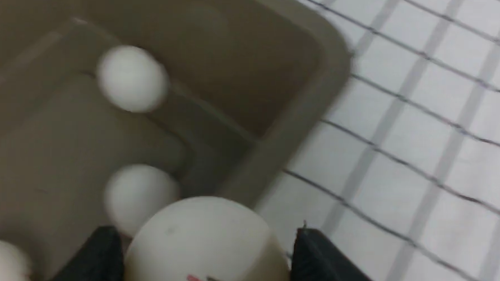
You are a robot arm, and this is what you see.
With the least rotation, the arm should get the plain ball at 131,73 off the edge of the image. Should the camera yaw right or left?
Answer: right
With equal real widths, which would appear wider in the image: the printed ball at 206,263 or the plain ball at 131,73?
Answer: the printed ball
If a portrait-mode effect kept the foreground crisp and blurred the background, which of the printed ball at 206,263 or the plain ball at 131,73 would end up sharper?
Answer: the printed ball
